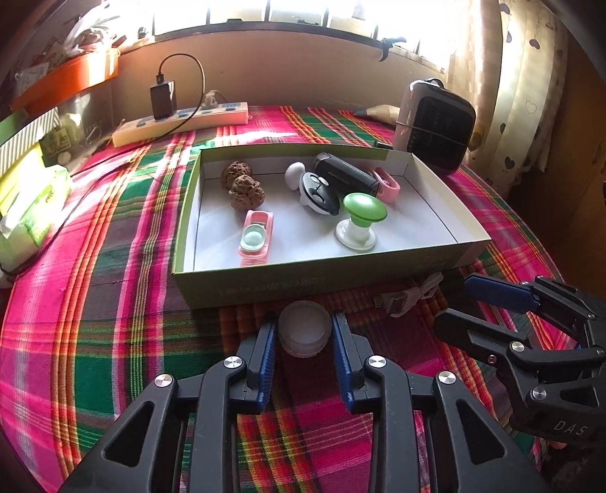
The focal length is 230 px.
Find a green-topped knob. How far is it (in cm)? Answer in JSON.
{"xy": [363, 218], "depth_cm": 15.2}
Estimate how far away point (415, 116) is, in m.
0.24
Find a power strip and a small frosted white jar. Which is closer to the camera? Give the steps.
Power strip: at (214, 118), depth: about 31.2 cm
Small frosted white jar: at (305, 334), depth: about 10.8 cm
Comparison: 10.8 < 31.2
Answer: small frosted white jar
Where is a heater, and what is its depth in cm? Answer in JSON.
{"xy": [433, 125], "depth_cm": 24.2}
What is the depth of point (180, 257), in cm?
11.3
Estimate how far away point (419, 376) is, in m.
0.07
